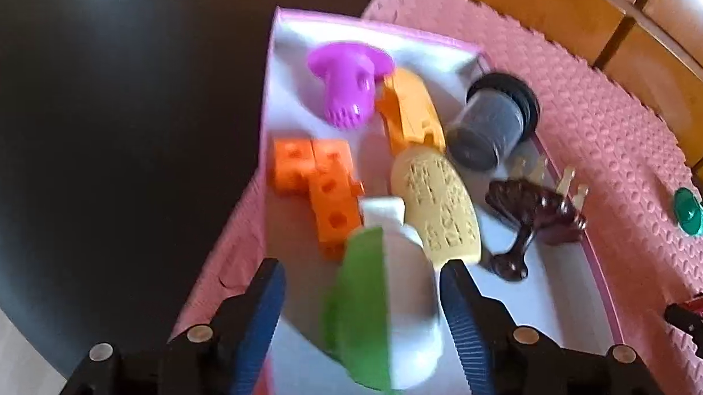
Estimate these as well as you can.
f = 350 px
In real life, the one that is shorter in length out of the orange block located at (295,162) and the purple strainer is the orange block.
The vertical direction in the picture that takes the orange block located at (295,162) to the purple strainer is up.
